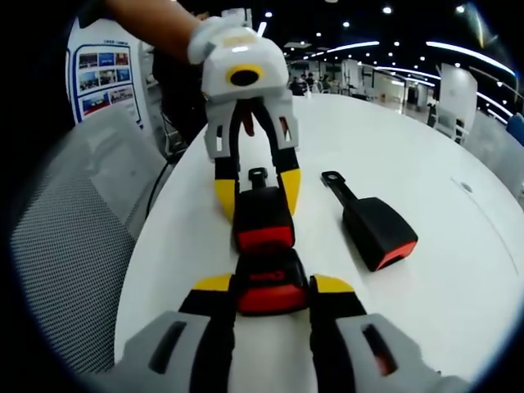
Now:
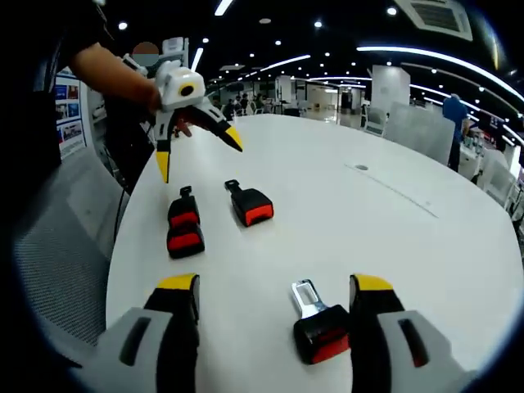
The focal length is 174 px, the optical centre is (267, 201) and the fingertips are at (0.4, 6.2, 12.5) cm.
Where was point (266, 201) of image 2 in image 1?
[411, 233]
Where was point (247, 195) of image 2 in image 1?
[380, 215]
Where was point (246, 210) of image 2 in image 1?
[390, 249]
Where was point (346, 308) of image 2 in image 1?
out of view
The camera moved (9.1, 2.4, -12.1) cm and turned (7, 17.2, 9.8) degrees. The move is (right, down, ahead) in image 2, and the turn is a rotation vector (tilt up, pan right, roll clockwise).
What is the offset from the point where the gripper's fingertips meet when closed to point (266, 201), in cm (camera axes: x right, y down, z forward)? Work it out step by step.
Match in image 1: (411, 233)
Lens distortion: too large to triangulate
Estimated depth ~ 25.5 cm
Right of the camera = (x - centre x) * depth / focal length = (266 - 267) * 25.5 / 174 = -0.1 cm
Down from the camera = (y - centre y) * depth / focal length = (201 - 201) * 25.5 / 174 = 0.0 cm
Offset = (right, down, depth) - fingertips = (-0.1, 0.0, 25.5) - (0.4, 6.2, 12.5) = (-0.5, -6.2, 13.0) cm
Is that point where the fingertips would close? no
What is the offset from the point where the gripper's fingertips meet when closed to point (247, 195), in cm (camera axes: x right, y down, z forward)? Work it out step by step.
Match in image 1: (380, 215)
Lens distortion: too large to triangulate
Estimated depth ~ 27.8 cm
Right of the camera = (x - centre x) * depth / focal length = (247 - 267) * 27.8 / 174 = -3.2 cm
Down from the camera = (y - centre y) * depth / focal length = (195 - 201) * 27.8 / 174 = -1.0 cm
Offset = (right, down, depth) - fingertips = (-3.2, -1.0, 27.8) - (0.4, 6.2, 12.5) = (-3.6, -7.2, 15.3) cm
Is that point where the fingertips would close? no
